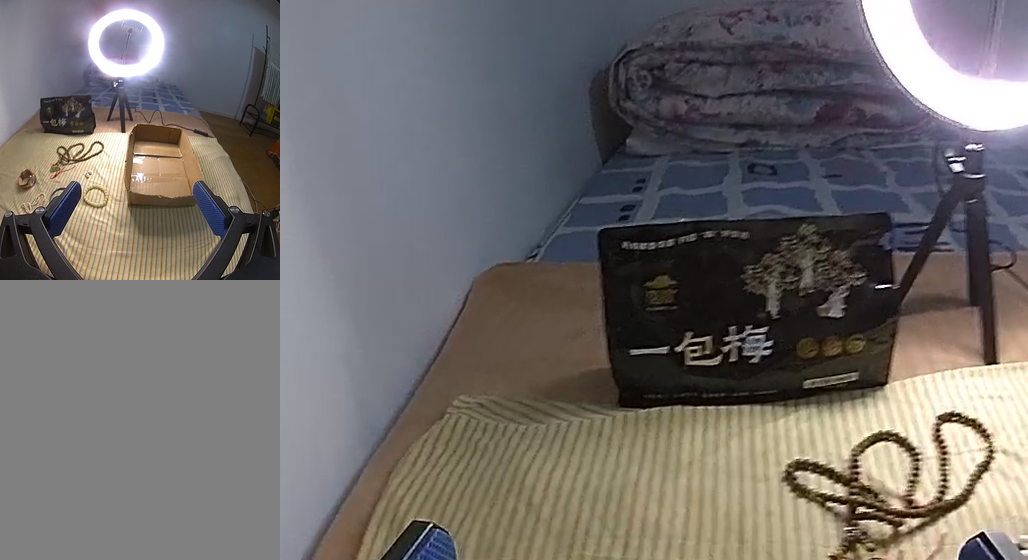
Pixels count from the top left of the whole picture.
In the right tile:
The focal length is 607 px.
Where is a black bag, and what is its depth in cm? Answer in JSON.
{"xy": [750, 317], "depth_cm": 48.3}
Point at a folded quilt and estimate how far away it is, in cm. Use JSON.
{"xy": [745, 80], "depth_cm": 119.1}
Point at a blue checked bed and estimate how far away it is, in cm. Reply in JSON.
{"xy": [797, 180], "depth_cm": 105.5}
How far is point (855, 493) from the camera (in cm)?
40.4
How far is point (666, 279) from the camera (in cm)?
47.2
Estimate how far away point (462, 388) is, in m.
0.544
